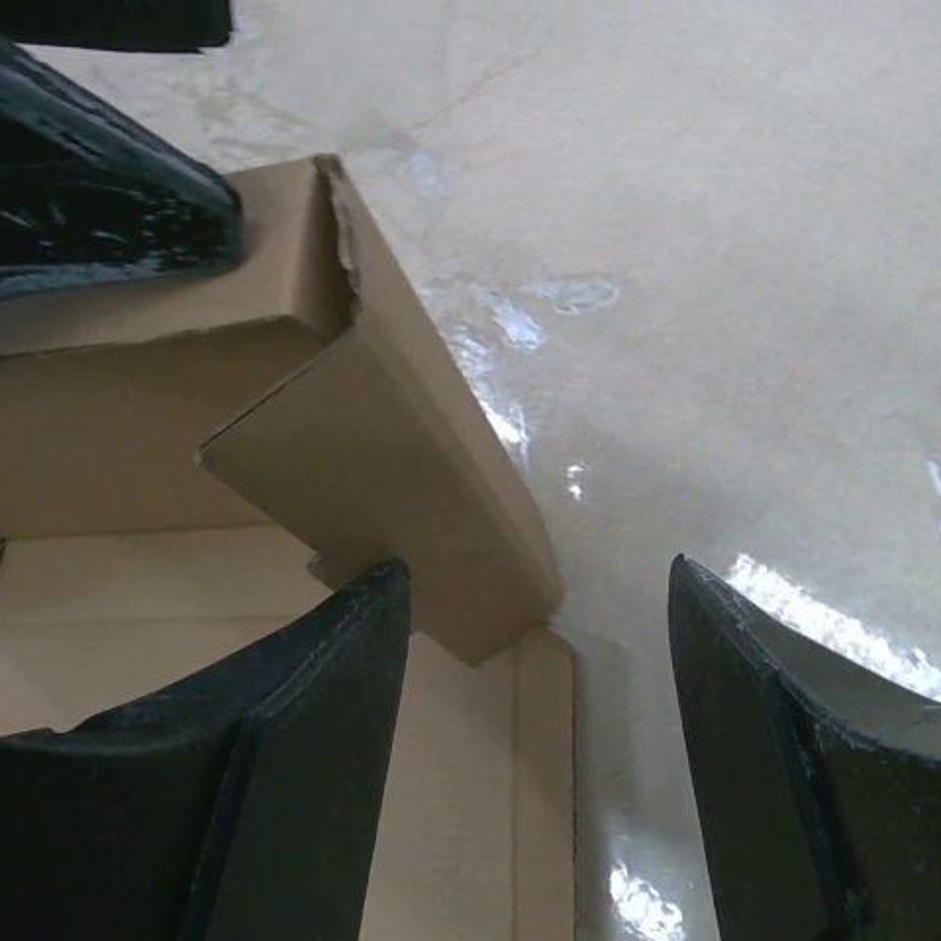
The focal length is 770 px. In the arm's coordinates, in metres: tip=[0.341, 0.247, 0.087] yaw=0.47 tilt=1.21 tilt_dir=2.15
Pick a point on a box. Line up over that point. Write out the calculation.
Box: pixel (271, 406)
Spot straight below the gripper: (605, 623)
Error right in the image ≈ -0.024 m
Error up in the image ≈ 0.015 m
Image right, in the arm's axes = (cos(yaw), sin(yaw)) = (cos(0.47), sin(0.47)) = (0.892, 0.453)
Image up, in the arm's axes = (-sin(yaw), cos(yaw)) = (-0.453, 0.892)
Move = error right × image right + error up × image up = -0.024 × (0.892, 0.453) + 0.015 × (-0.453, 0.892) = (-0.028, 0.003) m
Goal = tip + move = (0.341, 0.247) + (-0.028, 0.003) = (0.313, 0.250) m
Length of the move = √((-0.028)² + 0.003²) = 0.028 m
Lined up before moving (within 0.02 m)? 0.028 ≥ 0.02, so no
